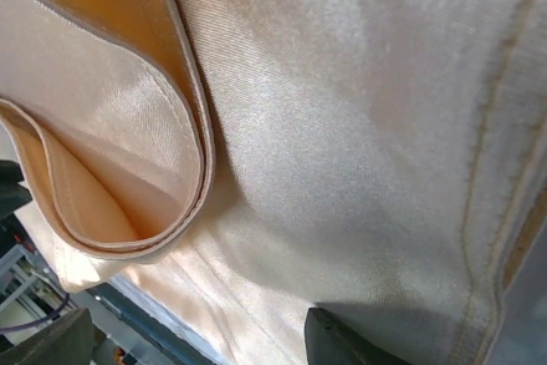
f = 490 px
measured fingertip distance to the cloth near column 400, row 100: 10 cm
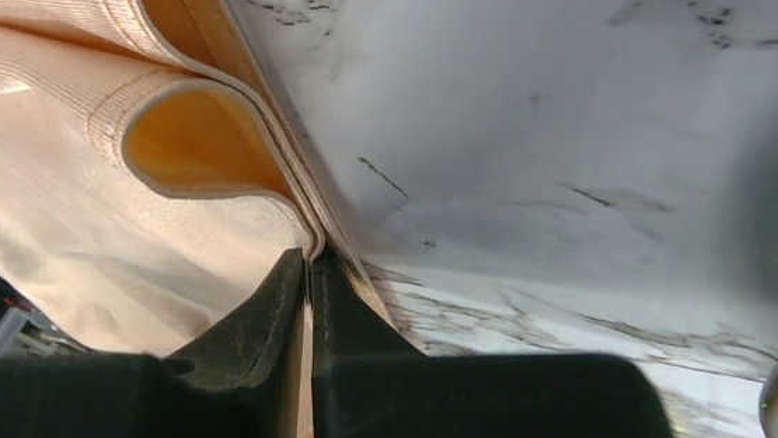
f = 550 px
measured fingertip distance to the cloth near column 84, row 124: 8 cm
